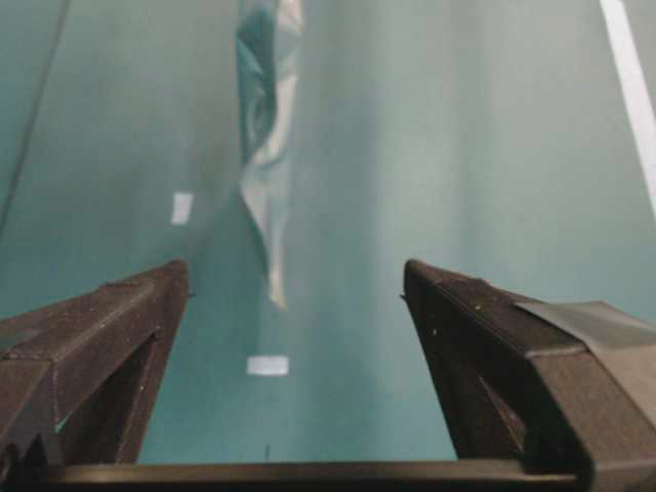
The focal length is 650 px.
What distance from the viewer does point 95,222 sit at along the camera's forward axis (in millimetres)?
286

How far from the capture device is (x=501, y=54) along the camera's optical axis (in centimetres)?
34.1

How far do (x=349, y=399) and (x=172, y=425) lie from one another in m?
0.069

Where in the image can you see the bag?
(268, 133)

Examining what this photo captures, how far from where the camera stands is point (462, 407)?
0.416 feet

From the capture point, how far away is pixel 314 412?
256 millimetres

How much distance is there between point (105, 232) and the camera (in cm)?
28.4

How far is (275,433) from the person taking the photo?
0.250m

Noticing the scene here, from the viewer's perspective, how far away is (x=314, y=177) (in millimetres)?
302

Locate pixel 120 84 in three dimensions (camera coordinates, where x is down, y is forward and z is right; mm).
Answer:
(-76, 315, -95)

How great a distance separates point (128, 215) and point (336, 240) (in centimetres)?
9.3

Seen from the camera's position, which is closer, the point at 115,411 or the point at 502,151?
the point at 115,411

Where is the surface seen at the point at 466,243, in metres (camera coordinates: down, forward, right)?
(0.001, 0.293, 0.068)

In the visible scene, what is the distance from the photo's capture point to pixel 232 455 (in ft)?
0.806

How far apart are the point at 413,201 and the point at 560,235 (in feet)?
0.225

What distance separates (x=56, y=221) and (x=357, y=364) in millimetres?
144

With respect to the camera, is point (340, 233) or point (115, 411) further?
point (340, 233)

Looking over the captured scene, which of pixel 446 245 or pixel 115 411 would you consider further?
pixel 446 245
